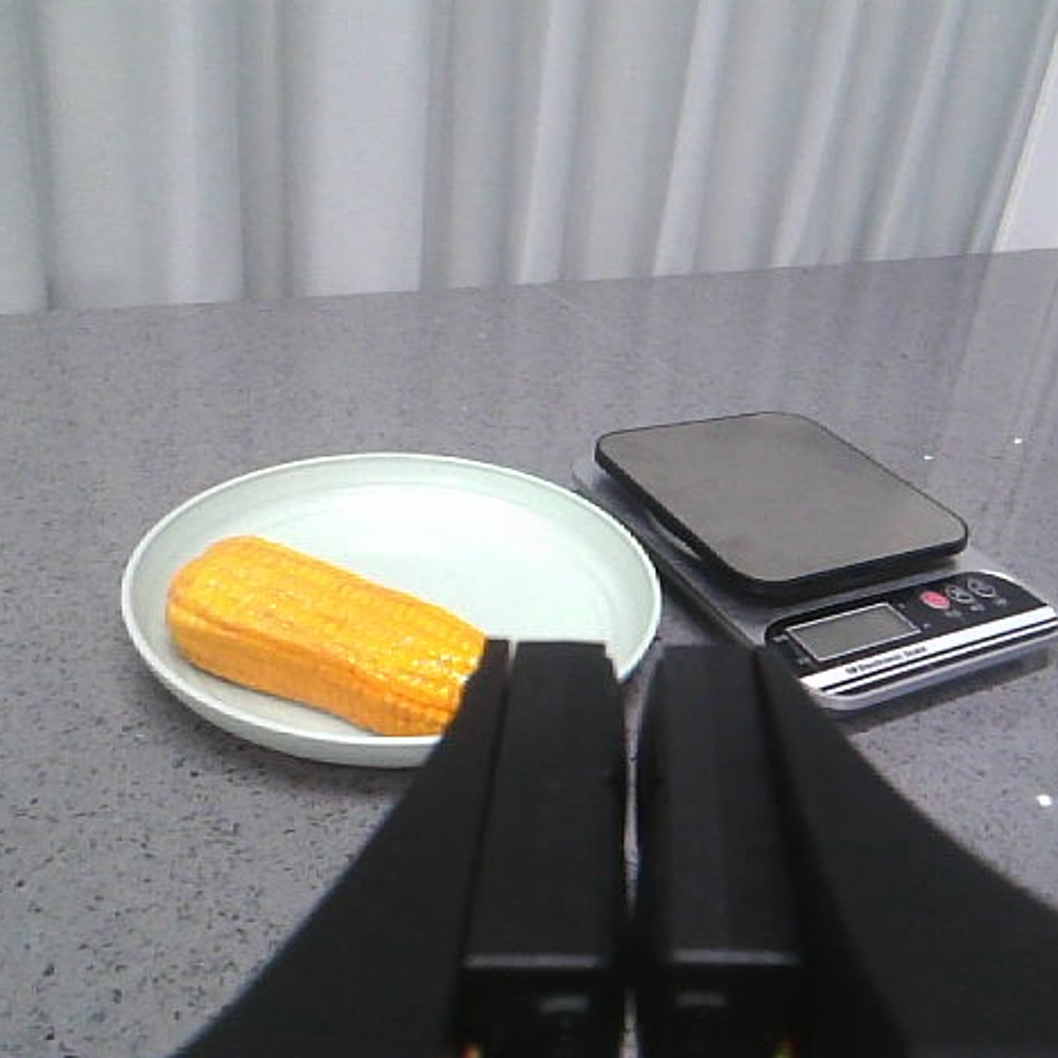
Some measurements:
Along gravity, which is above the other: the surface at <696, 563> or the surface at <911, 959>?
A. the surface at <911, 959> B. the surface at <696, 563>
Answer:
A
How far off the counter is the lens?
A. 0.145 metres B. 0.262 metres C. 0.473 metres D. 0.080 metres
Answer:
B
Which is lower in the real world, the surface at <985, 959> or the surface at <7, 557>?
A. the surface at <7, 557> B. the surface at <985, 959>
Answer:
A
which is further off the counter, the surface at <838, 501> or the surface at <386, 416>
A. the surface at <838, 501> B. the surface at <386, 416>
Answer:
A
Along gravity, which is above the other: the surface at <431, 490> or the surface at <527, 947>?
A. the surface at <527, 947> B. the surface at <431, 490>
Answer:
A
